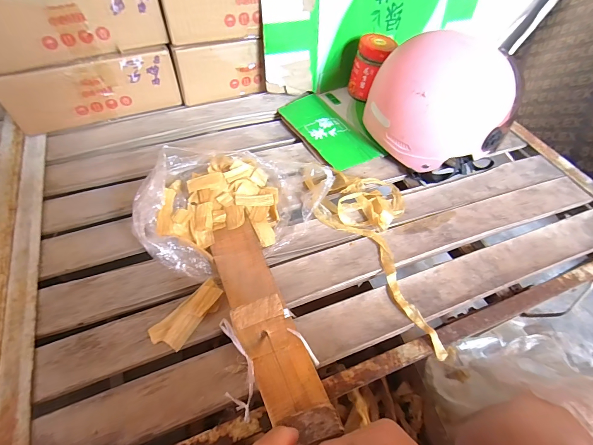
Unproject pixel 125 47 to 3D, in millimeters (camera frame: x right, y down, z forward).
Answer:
(-272, -278, 508)

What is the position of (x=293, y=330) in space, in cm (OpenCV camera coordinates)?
(-0.3, 11.8, 34.7)

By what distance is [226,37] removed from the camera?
0.544m

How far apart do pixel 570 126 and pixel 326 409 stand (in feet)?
4.295

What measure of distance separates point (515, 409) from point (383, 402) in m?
0.197

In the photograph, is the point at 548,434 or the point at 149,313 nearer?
the point at 548,434

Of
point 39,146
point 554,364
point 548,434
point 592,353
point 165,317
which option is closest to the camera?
point 548,434

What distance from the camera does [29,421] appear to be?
0.313m

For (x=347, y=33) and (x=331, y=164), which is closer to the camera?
(x=331, y=164)

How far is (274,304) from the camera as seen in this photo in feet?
0.851

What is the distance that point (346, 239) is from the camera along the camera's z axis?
452mm

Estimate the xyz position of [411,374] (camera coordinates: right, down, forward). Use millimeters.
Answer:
(174, 230, 483)

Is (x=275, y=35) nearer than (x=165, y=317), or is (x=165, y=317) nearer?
(x=165, y=317)

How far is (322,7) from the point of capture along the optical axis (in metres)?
0.551

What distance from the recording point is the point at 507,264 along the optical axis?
1.465ft

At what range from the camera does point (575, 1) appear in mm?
1110

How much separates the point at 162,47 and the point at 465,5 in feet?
2.187

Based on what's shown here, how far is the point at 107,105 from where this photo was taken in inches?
22.10

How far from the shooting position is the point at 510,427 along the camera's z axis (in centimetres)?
31.7

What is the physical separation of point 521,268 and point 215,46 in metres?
0.590

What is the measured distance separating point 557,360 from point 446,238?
21.6cm

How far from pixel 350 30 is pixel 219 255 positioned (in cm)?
50.0

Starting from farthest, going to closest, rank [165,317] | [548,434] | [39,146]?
[39,146] → [165,317] → [548,434]
